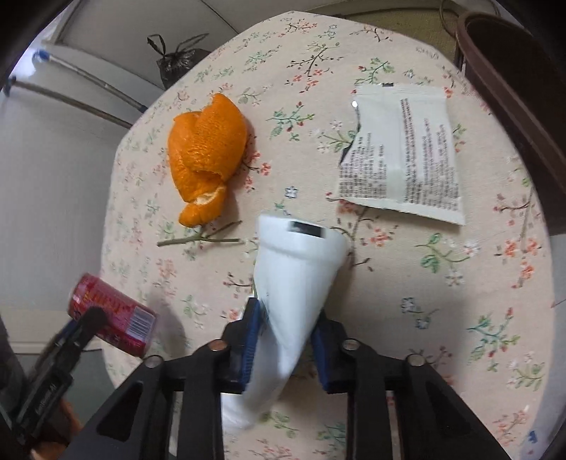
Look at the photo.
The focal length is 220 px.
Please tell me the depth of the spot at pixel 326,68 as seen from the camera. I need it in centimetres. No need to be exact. 14 centimetres
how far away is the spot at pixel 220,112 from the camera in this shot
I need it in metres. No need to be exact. 0.14 metres
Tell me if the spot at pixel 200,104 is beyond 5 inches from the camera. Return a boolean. True
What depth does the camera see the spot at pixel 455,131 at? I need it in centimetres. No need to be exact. 9 centimetres
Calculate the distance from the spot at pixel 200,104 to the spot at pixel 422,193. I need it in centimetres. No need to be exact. 26 centimetres
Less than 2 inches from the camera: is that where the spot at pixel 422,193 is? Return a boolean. False
